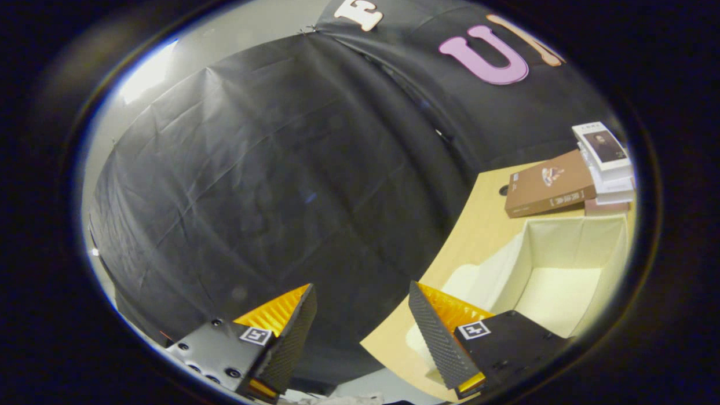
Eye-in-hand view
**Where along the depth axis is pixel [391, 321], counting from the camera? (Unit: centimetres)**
I'd estimate 39.6 centimetres.

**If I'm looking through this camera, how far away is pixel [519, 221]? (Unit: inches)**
The camera is 13.9 inches from pixel [519, 221].

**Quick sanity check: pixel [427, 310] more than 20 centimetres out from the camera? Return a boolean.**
False

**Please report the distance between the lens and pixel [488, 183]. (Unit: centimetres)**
Somewhere near 59.1 centimetres.

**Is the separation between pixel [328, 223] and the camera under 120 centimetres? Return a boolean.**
True

